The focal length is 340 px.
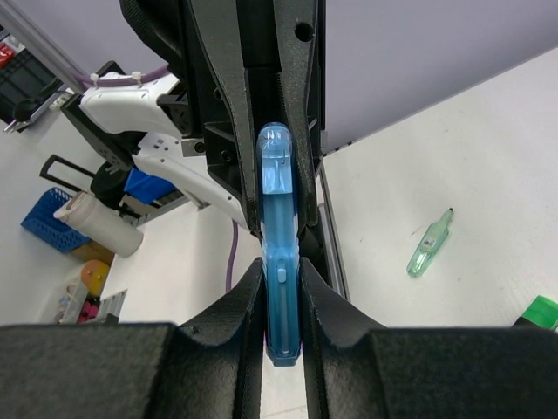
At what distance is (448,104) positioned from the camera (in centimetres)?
63.4

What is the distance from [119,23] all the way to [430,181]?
57.1cm

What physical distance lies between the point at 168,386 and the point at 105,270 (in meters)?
2.607

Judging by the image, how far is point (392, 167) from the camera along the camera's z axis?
0.611 meters

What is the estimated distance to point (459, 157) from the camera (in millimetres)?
549

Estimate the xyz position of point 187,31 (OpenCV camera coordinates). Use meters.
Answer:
(-0.045, -0.084, 0.156)

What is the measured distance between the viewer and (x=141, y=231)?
91.3 cm

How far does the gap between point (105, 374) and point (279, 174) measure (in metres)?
0.082

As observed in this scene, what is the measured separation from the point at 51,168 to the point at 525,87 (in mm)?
2152

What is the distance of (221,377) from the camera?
0.051m

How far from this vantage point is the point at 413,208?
0.536 metres

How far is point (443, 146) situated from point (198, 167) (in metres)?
0.406

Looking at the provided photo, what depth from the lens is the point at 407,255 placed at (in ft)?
1.614

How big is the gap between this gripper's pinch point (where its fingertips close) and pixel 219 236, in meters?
0.607

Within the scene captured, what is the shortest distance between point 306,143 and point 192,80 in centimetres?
8.2

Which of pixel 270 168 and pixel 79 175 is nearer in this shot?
pixel 270 168

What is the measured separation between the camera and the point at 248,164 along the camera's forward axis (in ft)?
0.382

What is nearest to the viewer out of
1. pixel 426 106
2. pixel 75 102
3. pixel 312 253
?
pixel 75 102

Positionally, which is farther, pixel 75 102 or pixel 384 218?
pixel 384 218

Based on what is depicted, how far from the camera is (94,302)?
2219 millimetres

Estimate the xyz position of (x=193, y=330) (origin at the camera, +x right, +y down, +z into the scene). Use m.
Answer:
(-0.019, 0.024, 0.071)

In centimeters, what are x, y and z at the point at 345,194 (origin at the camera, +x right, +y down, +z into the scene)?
(11.0, -3.8, 63.0)

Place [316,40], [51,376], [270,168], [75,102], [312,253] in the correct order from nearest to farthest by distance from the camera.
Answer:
[51,376], [270,168], [316,40], [75,102], [312,253]

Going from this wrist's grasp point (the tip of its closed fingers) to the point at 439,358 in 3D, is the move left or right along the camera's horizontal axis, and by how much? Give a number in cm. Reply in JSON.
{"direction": "right", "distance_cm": 1.6}

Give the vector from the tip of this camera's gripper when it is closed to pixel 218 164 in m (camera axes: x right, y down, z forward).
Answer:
(-0.032, -0.043, 0.020)

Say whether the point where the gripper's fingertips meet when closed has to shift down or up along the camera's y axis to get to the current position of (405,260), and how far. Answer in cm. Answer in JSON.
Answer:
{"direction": "down", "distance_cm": 4.7}
